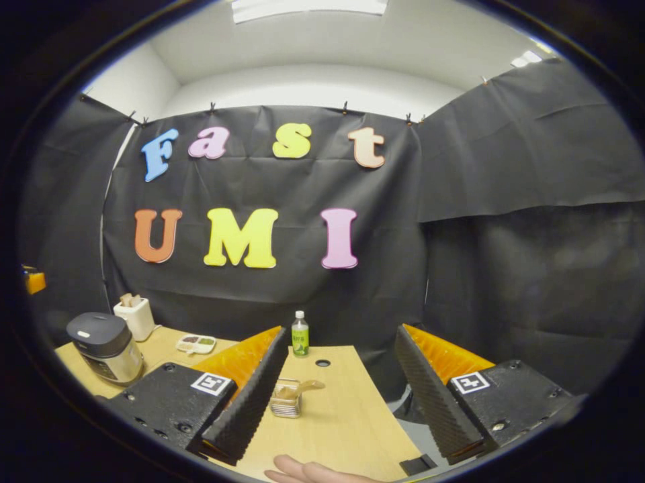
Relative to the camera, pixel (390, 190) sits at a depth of 1070 mm.
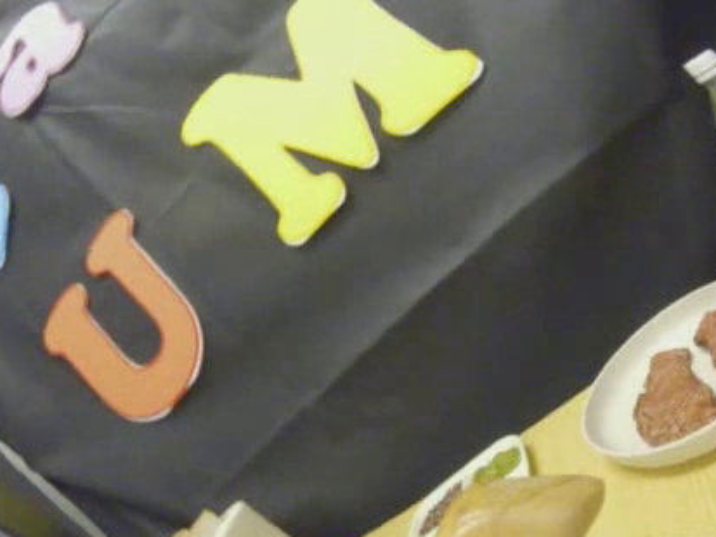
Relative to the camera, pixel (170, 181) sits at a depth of 804 mm.
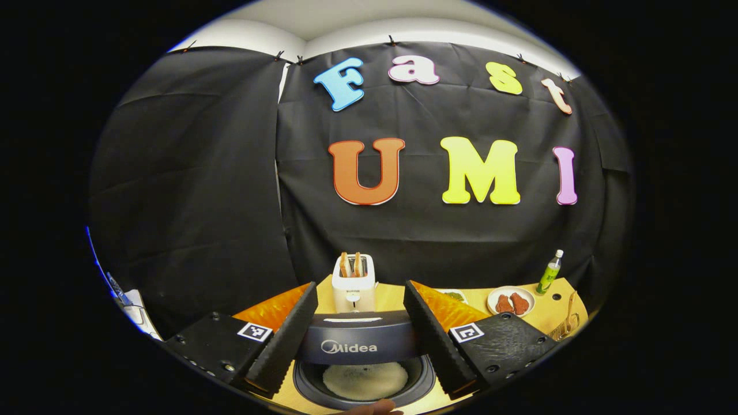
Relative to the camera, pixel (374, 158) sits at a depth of 732 mm.
